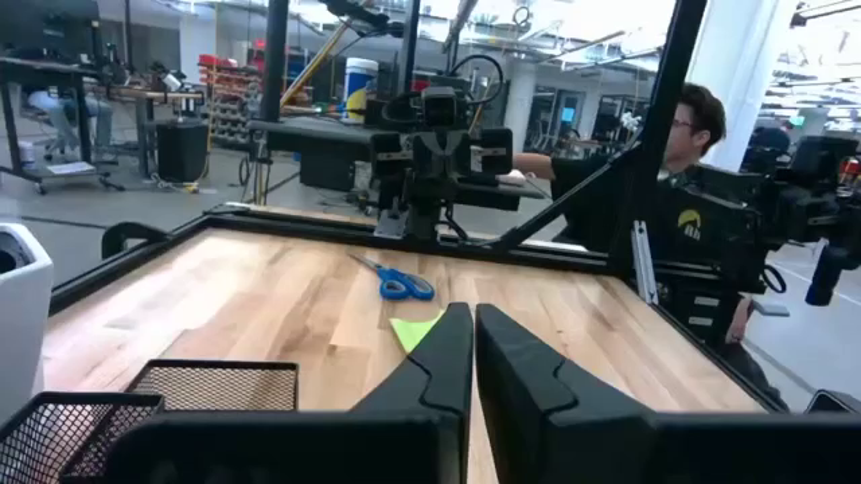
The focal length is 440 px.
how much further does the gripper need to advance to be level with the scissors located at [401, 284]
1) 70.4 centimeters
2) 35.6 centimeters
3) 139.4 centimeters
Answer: 2)
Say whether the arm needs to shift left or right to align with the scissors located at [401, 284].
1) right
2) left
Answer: 2)
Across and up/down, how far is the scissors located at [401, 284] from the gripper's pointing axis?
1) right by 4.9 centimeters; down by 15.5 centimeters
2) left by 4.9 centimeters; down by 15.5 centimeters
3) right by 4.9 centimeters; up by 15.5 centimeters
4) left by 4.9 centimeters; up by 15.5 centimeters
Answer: 2)
